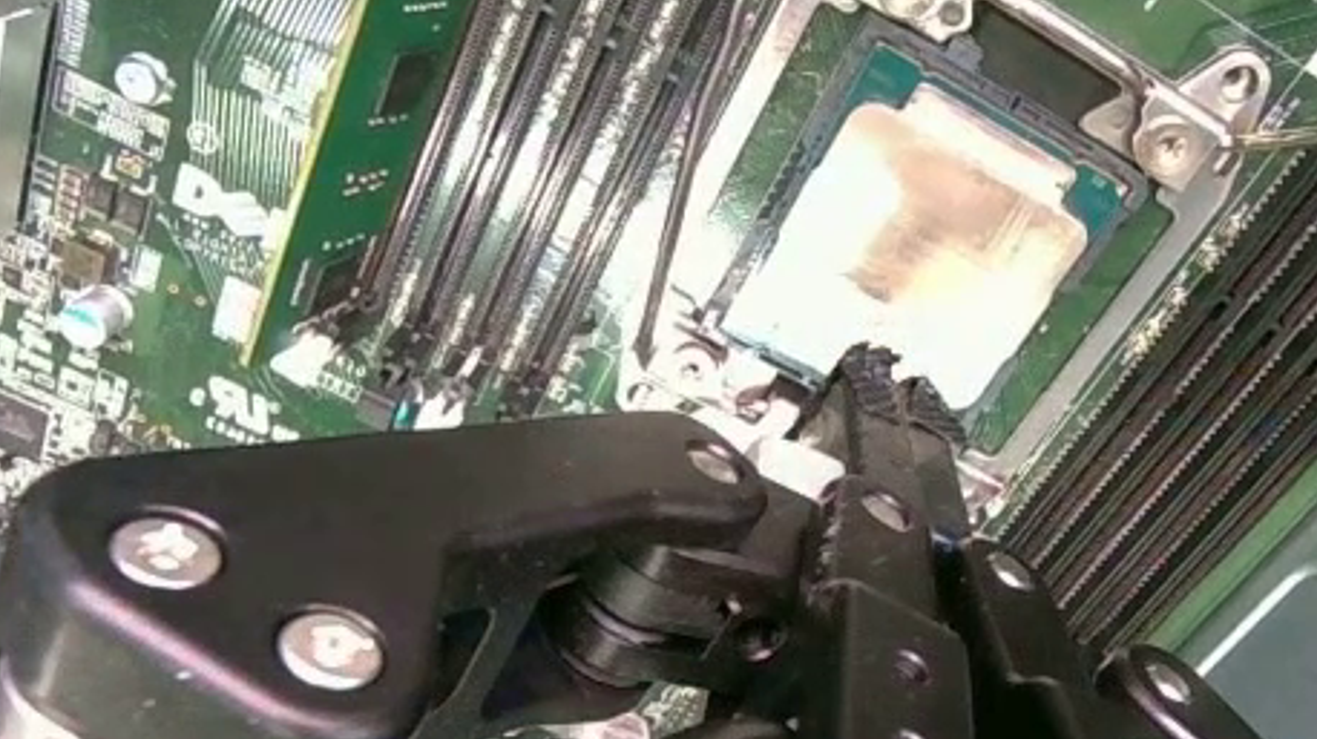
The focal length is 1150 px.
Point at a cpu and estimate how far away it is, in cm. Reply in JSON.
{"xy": [904, 245], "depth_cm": 18.0}
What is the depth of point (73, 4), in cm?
17.4
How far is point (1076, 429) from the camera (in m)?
0.204
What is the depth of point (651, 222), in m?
0.187
